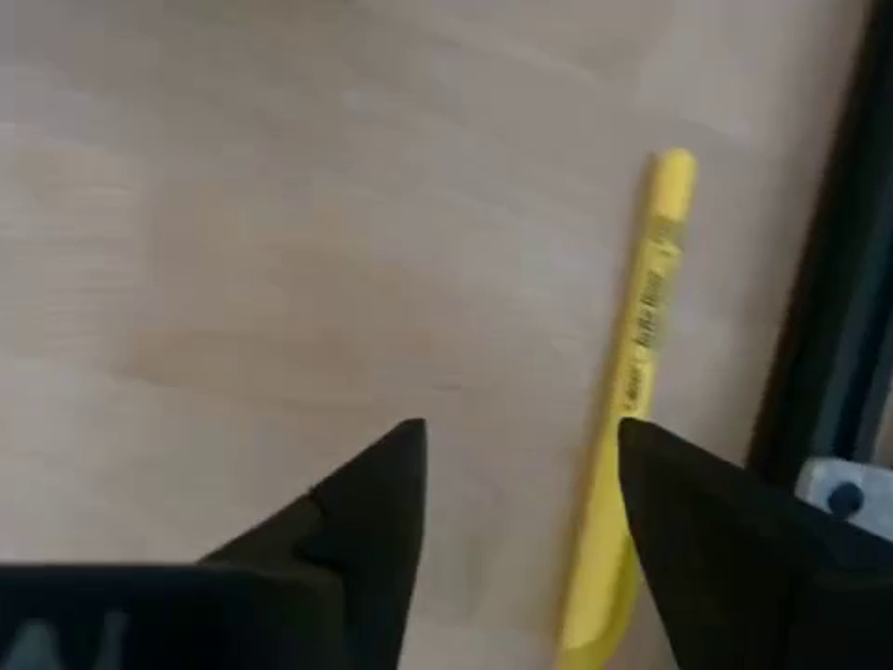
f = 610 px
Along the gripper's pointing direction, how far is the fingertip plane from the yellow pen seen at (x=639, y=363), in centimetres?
Around 5 centimetres forward.
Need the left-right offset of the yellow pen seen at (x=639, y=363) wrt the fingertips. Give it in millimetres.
Probably 37 millimetres to the right.
